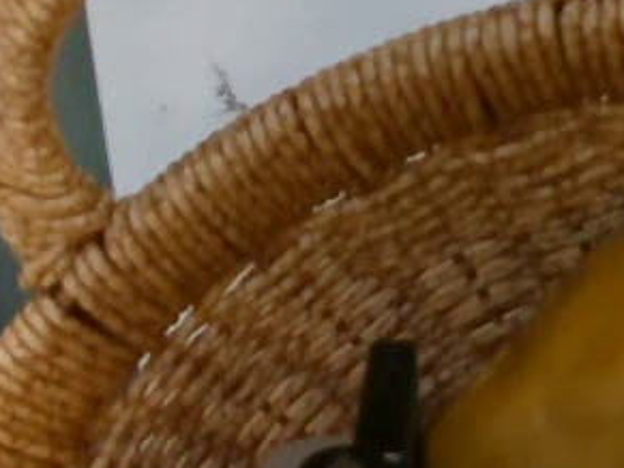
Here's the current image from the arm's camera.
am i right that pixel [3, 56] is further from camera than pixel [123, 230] No
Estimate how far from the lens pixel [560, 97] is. 18.2 centimetres
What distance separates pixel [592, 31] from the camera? 16.8 centimetres
